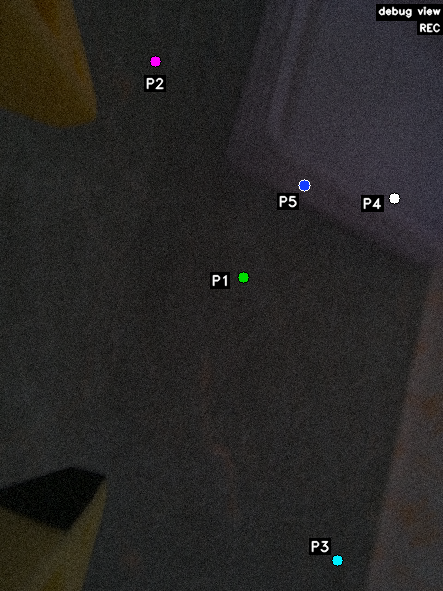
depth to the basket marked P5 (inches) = 12.0
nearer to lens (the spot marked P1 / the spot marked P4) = spot marked P1
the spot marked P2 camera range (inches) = 10.9
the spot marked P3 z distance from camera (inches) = 17.3
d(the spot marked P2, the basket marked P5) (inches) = 6.0
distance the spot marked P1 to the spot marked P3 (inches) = 14.9
